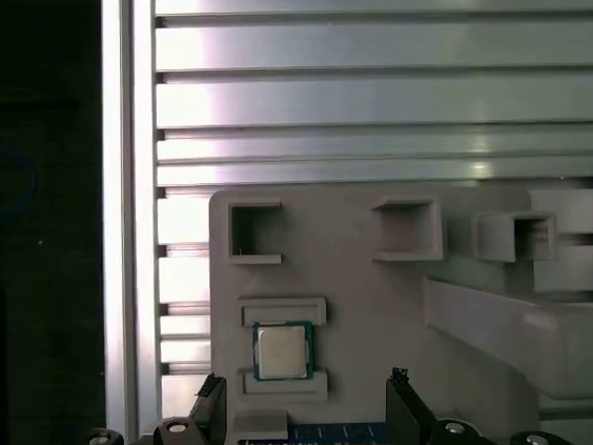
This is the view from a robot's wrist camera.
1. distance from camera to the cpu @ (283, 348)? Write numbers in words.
Twenty-six centimetres.
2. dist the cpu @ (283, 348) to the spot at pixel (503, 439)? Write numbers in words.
Sixteen centimetres.
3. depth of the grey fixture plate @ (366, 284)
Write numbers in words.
Twenty-eight centimetres.
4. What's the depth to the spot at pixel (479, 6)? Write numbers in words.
Thirty centimetres.
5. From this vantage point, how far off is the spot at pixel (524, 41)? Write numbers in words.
Thirty centimetres.
